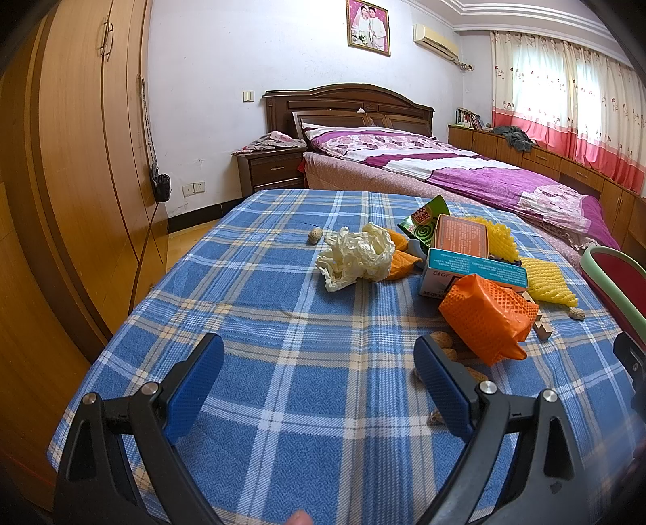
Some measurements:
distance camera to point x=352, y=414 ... 12.3 centimetres
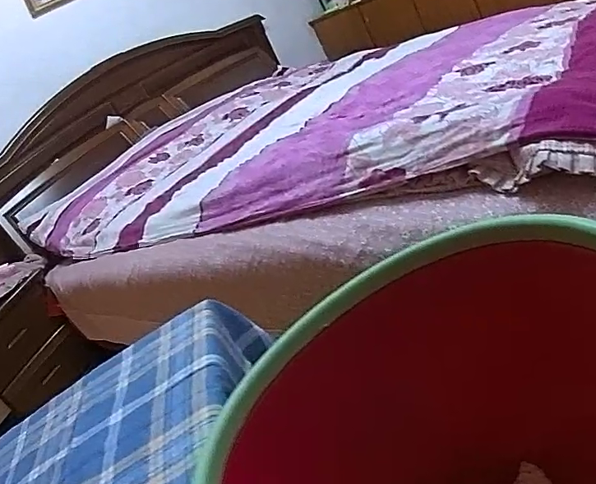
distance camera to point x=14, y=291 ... 167.1 centimetres
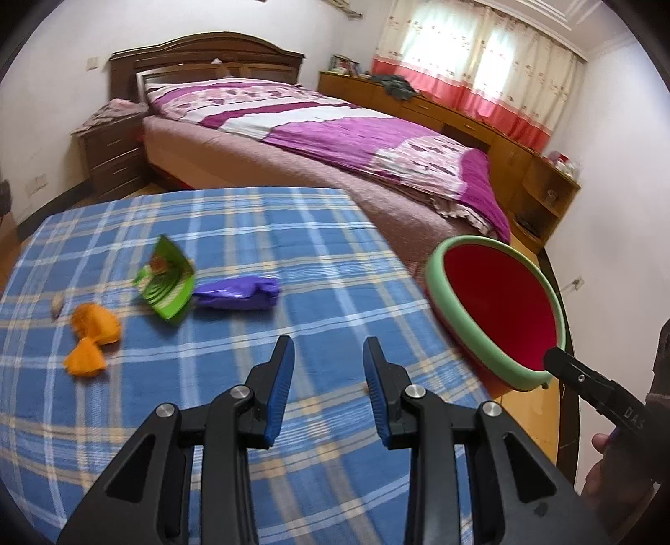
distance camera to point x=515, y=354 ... 34.5 centimetres
